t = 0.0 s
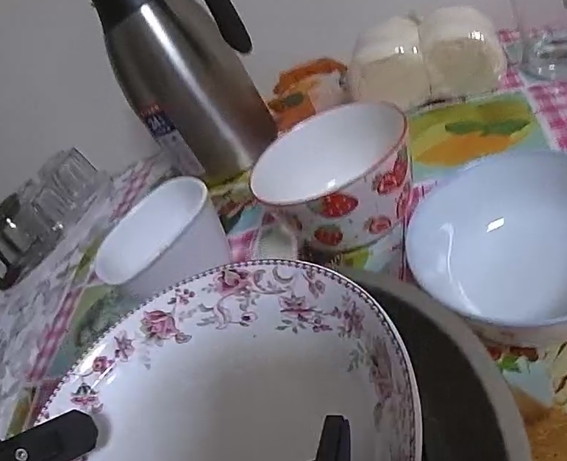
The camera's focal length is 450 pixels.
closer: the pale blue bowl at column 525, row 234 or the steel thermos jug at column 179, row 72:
The pale blue bowl.
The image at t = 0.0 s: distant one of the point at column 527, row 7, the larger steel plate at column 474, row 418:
The point at column 527, row 7.
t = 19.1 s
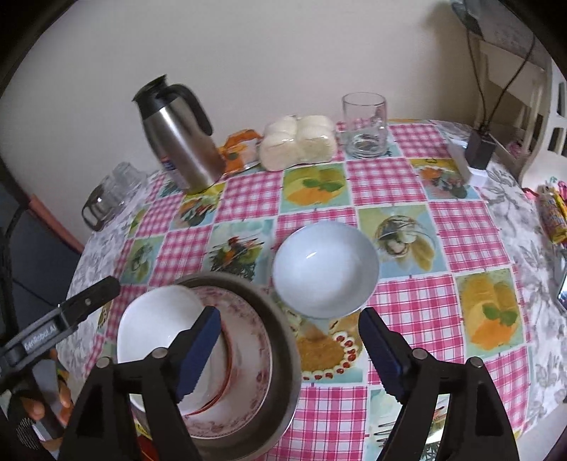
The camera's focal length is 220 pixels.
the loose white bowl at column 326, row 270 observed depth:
26 cm.
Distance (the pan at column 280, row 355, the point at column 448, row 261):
24 cm.
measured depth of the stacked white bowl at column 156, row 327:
17 cm.
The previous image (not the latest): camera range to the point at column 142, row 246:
40 cm.
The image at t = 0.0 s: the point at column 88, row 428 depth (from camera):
17 cm.
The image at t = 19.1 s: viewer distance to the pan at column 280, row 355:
19 cm.
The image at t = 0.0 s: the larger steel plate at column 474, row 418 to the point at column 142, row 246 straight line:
33 cm.
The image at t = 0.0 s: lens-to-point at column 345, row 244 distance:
29 cm.
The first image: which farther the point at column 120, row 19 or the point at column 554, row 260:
The point at column 120, row 19.
